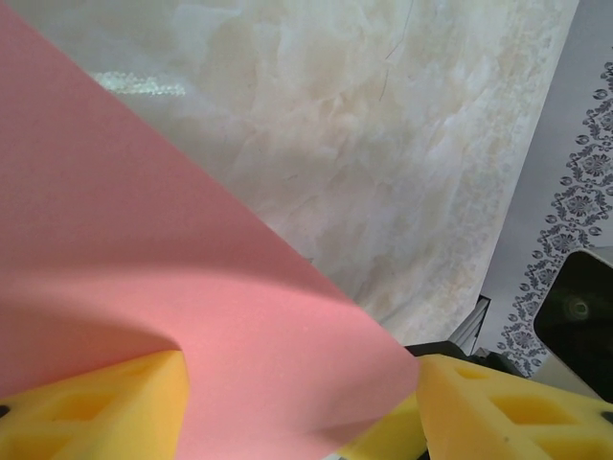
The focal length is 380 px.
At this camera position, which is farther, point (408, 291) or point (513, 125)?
point (513, 125)

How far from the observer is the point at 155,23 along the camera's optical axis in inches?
3.62

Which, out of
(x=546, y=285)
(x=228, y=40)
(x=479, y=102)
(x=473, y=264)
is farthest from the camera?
(x=546, y=285)

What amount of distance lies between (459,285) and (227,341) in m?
0.401

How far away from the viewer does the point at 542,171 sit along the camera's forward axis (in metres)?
0.564

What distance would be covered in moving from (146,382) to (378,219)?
171mm

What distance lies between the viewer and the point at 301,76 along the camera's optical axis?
0.135 meters

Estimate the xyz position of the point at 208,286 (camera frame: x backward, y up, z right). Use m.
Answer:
(-0.092, -0.013, -0.023)

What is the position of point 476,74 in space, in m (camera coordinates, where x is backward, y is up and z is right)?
(-0.261, 0.111, 0.123)

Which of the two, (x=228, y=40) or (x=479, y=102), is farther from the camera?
(x=479, y=102)

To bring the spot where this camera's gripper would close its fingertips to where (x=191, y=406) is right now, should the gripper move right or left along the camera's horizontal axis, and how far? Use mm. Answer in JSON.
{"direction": "left", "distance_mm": 30}

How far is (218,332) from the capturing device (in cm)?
9.7

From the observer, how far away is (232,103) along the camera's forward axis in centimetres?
11.7

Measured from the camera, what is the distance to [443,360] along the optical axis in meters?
0.084

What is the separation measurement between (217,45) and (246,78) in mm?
14

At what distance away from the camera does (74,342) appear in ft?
0.259

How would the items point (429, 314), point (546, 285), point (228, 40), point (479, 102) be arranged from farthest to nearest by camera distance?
point (546, 285)
point (429, 314)
point (479, 102)
point (228, 40)

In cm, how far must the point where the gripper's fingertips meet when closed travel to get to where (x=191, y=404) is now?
3.2

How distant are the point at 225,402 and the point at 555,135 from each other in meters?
0.617

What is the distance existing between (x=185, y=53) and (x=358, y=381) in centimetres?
10.8

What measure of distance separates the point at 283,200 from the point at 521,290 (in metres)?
0.613

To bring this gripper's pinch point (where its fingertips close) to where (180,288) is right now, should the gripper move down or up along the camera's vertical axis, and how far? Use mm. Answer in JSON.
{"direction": "up", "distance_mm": 21}

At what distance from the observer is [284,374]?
109 mm

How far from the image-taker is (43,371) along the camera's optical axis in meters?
0.077

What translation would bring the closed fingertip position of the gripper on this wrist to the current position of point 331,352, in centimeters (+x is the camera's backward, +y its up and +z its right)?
(-1.9, -0.1, 0.9)

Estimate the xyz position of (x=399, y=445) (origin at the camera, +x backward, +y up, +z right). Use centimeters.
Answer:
(-13.2, -7.5, 3.5)

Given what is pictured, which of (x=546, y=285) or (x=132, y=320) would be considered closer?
(x=132, y=320)
